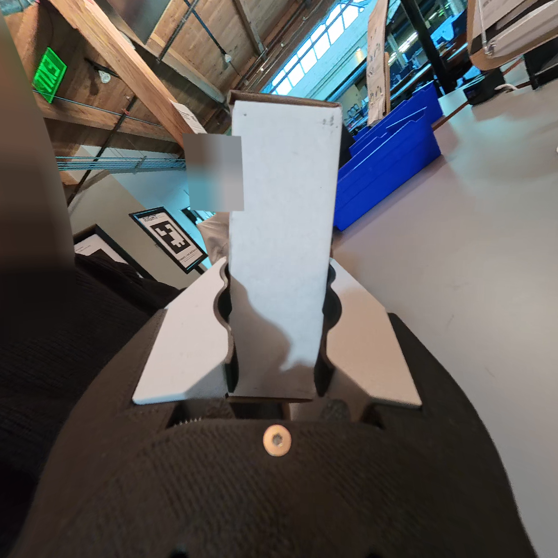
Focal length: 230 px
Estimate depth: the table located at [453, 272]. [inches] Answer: Approximately 9.6 in
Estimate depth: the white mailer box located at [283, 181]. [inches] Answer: Approximately 4.2 in
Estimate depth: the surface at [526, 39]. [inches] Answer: Approximately 7.9 in
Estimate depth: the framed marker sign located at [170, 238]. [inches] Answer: Approximately 40.3 in
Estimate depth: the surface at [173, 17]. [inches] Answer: Approximately 123.4 in
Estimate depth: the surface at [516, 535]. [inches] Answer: Approximately 1.6 in
